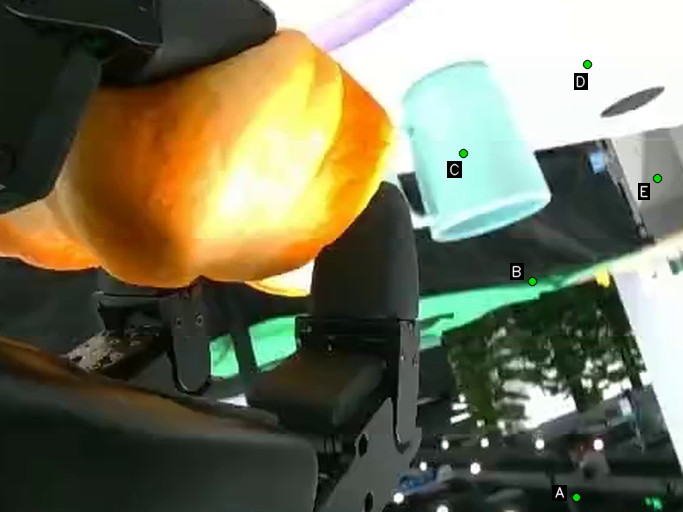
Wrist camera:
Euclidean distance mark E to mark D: 1693 mm
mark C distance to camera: 364 mm
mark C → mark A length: 4591 mm
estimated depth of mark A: 4256 mm
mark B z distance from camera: 967 mm
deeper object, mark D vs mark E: Mark E
